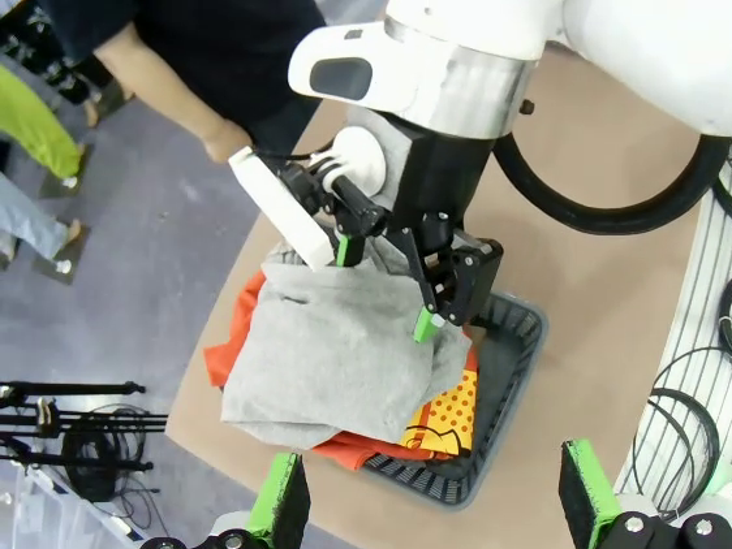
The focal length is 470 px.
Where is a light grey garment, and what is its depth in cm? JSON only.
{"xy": [331, 362], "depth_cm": 38.2}
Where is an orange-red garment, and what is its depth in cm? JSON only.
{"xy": [352, 450], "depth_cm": 43.6}
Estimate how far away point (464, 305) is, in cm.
29.2
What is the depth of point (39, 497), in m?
1.483
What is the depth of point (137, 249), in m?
1.691
